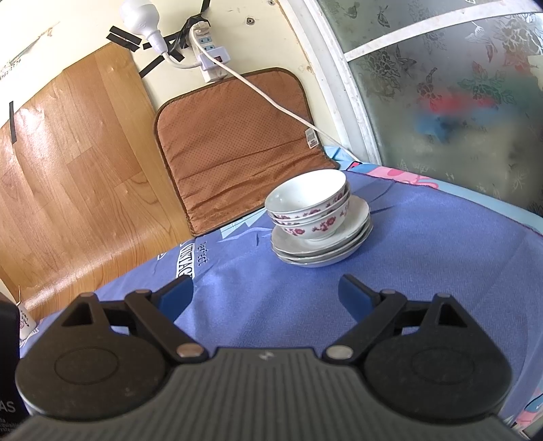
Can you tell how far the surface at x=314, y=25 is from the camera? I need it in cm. 50.5 cm
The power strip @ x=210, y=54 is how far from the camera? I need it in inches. 17.8 in
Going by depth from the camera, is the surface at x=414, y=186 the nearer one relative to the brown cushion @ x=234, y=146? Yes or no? Yes
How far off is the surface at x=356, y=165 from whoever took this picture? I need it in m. 0.500 m
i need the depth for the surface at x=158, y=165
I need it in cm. 55.0 cm
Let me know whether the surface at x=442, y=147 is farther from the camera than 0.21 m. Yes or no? Yes
